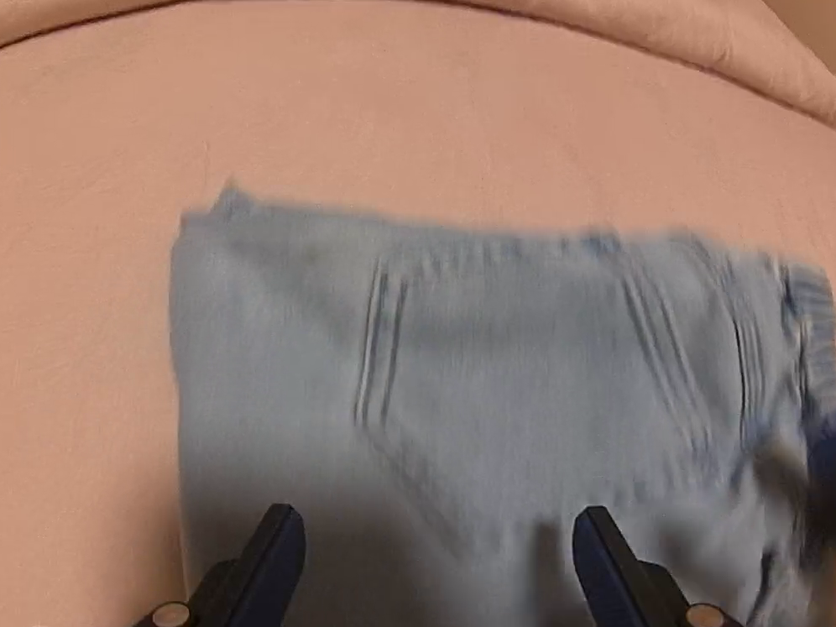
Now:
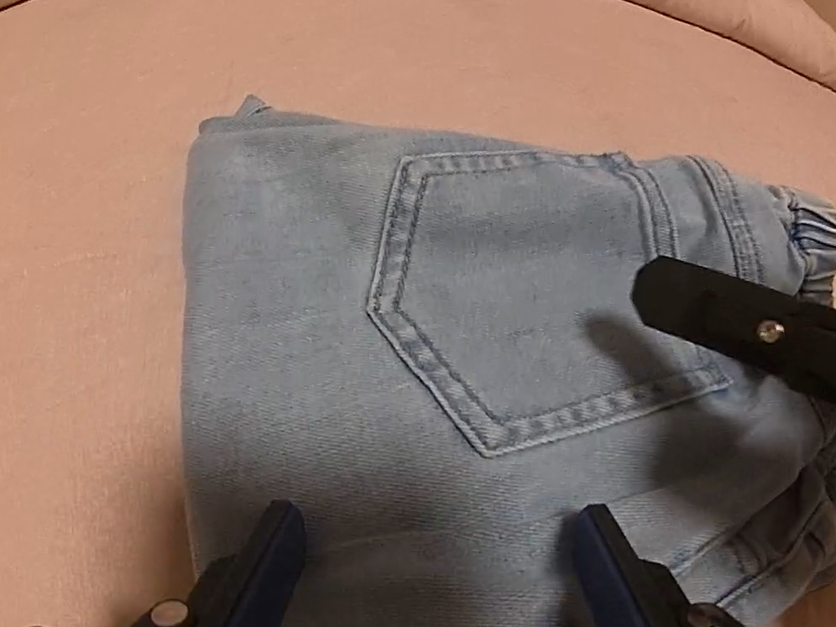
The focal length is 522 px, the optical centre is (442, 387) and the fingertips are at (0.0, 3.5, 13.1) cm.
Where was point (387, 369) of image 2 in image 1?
[376, 476]
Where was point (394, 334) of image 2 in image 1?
[382, 441]
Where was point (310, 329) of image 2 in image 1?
[300, 435]
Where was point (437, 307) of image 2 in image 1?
[425, 411]
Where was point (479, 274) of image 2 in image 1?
[465, 376]
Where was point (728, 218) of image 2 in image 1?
[728, 297]
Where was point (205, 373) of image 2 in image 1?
[201, 475]
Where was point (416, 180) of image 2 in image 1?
[396, 287]
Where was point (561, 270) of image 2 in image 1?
[547, 366]
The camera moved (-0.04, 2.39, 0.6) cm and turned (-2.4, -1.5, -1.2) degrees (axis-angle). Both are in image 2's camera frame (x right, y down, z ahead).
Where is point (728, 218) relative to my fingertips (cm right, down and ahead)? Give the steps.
Match in image 1: (728, 297)
Lens distortion: too large to triangulate
Estimated depth ≈ 14.2 cm
Right of the camera ≈ 9.1 cm
Down from the camera ≈ -5.4 cm
From the fingertips = (right, down, depth) − fingertips = (9.1, -5.4, 14.2) − (0.0, 3.5, 13.1) = (9.1, -8.9, 1.1) cm
Between the fingers? no
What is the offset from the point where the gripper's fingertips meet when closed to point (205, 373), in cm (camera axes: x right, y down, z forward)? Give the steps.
Match in image 1: (201, 475)
Lens distortion: too large to triangulate
Estimated depth ≈ 12.7 cm
Right of the camera ≈ -6.2 cm
Down from the camera ≈ -0.3 cm
From the fingertips = (right, down, depth) − fingertips = (-6.2, -0.3, 12.7) − (0.0, 3.5, 13.1) = (-6.2, -3.8, -0.4) cm
Between the fingers? no
